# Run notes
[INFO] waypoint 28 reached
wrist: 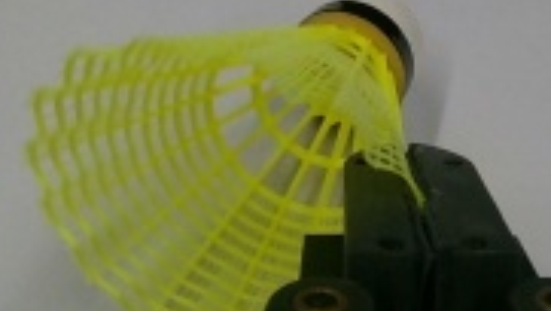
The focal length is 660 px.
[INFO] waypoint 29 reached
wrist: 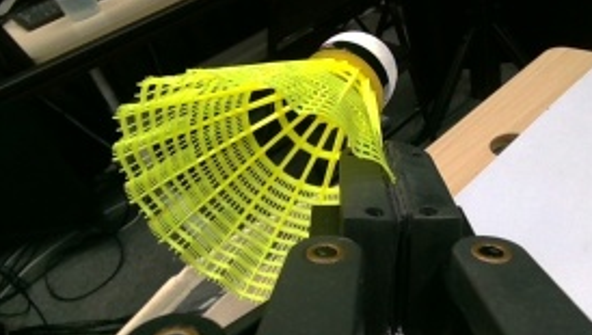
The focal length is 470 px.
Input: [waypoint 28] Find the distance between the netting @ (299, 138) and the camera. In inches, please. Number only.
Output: 5.3
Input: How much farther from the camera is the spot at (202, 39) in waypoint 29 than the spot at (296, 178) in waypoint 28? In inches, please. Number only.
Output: 55.6
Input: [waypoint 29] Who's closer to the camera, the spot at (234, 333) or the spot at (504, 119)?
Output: spot at (234, 333)
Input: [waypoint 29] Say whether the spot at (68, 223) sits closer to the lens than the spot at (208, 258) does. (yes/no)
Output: No
